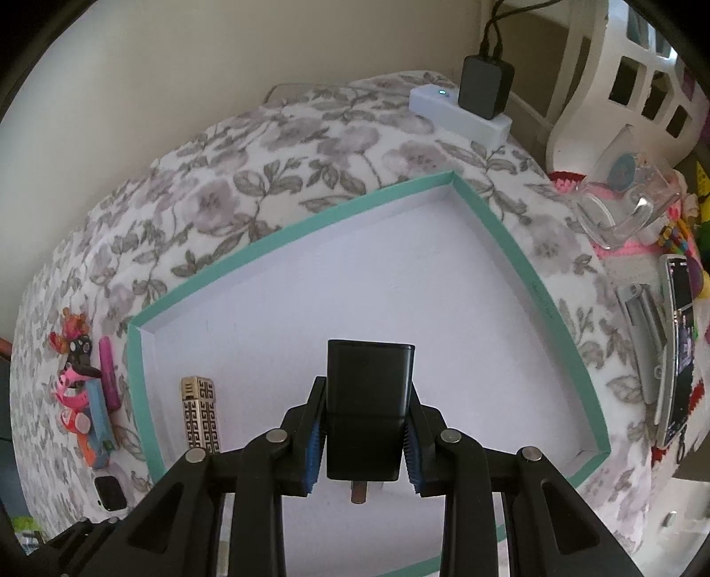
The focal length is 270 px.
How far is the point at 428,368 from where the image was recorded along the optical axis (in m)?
0.16

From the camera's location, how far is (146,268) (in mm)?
213

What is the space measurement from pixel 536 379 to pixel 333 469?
0.14m

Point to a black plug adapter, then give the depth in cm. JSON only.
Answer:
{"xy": [368, 409], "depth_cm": 8.7}

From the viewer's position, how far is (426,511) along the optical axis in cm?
13.0

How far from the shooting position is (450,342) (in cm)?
16.3

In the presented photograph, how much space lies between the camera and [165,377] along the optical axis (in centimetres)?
17.7

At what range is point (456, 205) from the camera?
0.19m

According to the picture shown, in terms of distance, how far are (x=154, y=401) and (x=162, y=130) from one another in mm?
423

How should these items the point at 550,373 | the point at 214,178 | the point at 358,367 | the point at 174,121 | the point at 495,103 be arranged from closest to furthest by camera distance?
1. the point at 358,367
2. the point at 550,373
3. the point at 495,103
4. the point at 214,178
5. the point at 174,121

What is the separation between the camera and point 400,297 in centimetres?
17.6

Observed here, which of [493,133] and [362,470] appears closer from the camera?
[362,470]

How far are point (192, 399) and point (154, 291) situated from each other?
13.1 cm

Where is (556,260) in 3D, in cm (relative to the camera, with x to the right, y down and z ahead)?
(15.8, -4.2, 17.5)

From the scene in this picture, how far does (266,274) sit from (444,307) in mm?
128

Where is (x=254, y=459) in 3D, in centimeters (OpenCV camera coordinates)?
(-2.9, 4.0, 6.4)

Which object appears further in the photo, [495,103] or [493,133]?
[493,133]

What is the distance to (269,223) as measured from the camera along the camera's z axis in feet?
0.70
